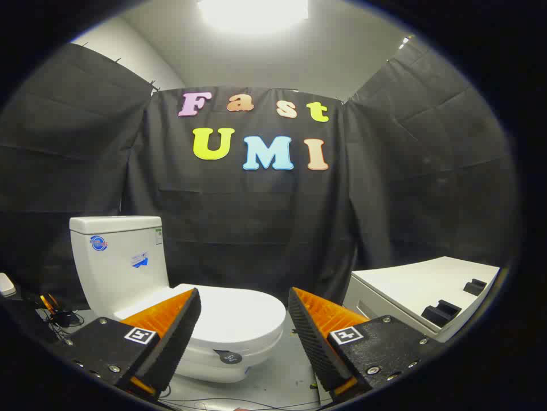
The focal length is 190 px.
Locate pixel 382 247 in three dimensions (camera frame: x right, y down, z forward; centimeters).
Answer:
(65.6, 27.1, 94.7)

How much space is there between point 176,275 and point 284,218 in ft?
2.793

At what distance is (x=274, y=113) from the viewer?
1250 mm

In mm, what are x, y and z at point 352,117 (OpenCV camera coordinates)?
(658, -807, 1245)

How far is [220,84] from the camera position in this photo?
1.322m

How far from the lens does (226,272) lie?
1.103 m

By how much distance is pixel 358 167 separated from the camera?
3.915ft

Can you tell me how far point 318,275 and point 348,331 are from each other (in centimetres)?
126.9

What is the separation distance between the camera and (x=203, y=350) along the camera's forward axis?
0.269 metres

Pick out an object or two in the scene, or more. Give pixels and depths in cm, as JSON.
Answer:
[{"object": "tank", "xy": [119, 262], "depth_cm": 37.9}]

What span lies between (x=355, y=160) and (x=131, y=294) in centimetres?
149.2

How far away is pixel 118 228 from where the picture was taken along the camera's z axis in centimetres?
38.8

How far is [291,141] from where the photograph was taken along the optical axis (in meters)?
1.241

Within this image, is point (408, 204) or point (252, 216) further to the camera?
point (252, 216)

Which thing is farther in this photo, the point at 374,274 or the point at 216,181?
the point at 216,181

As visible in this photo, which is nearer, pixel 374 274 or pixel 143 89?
pixel 374 274

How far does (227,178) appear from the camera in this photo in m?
1.148

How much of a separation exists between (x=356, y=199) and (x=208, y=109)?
1290mm
